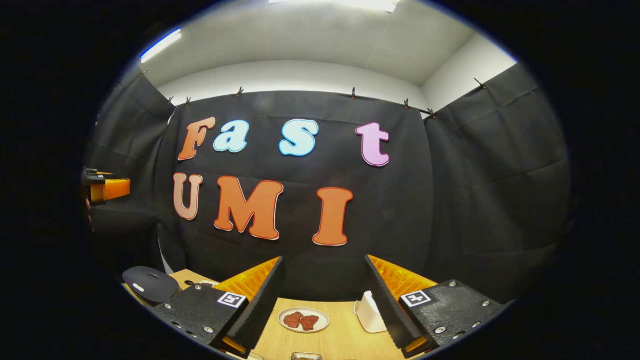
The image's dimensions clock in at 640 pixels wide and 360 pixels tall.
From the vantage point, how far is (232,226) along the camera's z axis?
2.371 feet

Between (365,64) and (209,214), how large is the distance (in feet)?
7.624

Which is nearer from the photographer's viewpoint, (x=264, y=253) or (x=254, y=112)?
(x=264, y=253)

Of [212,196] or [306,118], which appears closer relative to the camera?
[212,196]

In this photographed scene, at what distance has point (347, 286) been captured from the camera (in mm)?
672

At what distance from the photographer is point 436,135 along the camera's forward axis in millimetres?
795

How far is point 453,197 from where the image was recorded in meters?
0.629

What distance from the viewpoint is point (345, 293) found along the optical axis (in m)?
0.661

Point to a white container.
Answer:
(371,318)

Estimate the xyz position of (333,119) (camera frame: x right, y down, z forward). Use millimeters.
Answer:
(72, -384, 873)

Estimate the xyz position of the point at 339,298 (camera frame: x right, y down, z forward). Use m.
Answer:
(0.099, 0.701, 0.653)

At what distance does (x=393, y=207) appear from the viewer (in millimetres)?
772

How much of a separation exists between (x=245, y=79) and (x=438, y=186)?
187.8cm

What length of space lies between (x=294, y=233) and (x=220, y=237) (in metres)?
0.409

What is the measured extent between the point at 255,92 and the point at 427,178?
1.217m

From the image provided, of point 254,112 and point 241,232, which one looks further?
point 254,112

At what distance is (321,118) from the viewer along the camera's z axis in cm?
87.1

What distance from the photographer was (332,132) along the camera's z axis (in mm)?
854
